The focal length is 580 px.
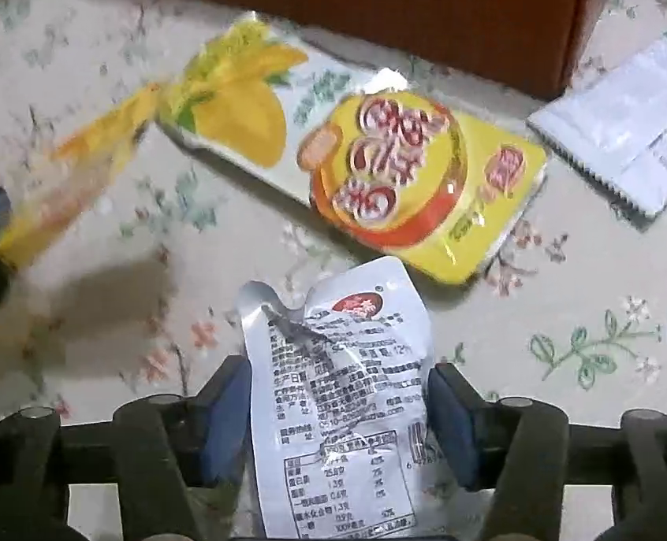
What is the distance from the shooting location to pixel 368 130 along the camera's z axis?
21.0cm

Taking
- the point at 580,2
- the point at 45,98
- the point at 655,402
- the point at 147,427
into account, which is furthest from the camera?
the point at 45,98

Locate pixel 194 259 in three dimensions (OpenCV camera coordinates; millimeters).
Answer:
(-50, -4, 208)

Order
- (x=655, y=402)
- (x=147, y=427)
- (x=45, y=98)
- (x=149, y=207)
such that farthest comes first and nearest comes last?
(x=45, y=98) → (x=149, y=207) → (x=655, y=402) → (x=147, y=427)

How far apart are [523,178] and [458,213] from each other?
0.029 meters

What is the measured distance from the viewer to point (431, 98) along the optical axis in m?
0.216

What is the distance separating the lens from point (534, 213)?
201 mm

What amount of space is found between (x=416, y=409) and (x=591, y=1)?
7.04 inches

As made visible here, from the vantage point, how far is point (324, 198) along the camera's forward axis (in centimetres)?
20.0

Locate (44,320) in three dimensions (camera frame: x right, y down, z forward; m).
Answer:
(-0.110, 0.020, 0.206)

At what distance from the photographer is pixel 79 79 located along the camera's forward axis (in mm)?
276

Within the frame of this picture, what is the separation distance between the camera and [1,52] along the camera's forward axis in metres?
0.311

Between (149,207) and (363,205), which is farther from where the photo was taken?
(149,207)

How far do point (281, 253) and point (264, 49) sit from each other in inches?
3.92

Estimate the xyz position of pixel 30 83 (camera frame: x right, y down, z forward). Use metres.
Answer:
(-0.169, -0.102, 0.285)

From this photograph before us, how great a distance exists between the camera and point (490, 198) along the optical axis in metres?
0.195

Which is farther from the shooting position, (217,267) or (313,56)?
(313,56)

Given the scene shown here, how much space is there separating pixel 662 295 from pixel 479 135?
3.46 inches

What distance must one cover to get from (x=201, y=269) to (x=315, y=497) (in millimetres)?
103

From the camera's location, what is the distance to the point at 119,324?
201mm

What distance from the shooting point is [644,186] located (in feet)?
0.631

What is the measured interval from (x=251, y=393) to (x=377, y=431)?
0.032 m

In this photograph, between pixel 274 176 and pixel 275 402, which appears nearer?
pixel 275 402
